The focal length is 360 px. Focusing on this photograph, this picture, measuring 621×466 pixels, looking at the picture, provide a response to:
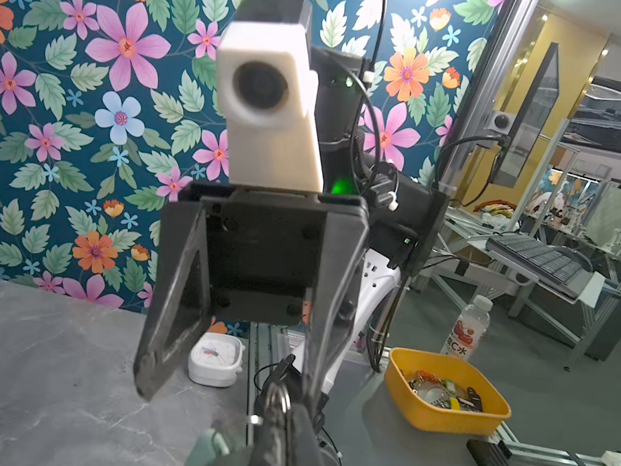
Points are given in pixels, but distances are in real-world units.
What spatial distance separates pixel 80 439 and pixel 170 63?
1.869 ft

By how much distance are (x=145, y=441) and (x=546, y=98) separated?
32.58 inches

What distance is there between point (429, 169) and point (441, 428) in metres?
0.48

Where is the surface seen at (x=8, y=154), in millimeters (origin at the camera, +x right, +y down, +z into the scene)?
(-574, -141, 634)

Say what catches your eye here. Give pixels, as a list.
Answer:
- pale mint tag [210,455]
- small split ring [284,398]

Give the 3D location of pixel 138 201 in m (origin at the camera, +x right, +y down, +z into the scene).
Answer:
(-0.352, -0.060, 0.701)

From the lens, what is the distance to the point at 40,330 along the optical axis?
57.9cm

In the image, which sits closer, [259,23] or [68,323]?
[259,23]

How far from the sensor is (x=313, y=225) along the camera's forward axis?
186 millimetres

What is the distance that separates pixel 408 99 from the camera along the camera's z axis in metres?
0.71

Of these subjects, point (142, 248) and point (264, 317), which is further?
point (142, 248)

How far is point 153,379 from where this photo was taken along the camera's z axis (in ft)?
0.47

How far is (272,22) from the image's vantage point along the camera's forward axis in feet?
0.46

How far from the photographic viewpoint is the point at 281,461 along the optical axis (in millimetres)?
73

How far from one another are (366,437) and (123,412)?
1.325 feet

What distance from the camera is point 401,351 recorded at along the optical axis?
80.6 cm

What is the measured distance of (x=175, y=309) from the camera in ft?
0.50

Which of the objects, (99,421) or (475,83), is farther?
(475,83)
